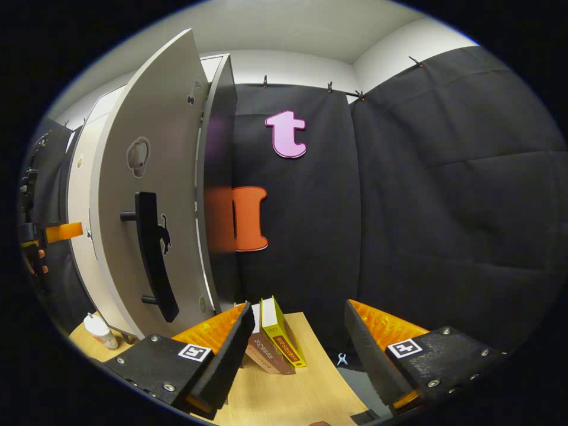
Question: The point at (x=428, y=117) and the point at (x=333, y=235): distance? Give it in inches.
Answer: 15.2

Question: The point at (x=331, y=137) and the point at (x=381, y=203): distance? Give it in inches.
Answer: 9.1

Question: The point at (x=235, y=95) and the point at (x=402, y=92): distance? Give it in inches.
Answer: 15.4

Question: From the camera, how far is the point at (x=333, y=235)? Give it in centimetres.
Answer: 44.1

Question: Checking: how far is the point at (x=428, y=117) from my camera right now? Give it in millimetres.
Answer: 257

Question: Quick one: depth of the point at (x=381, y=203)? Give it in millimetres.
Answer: 412

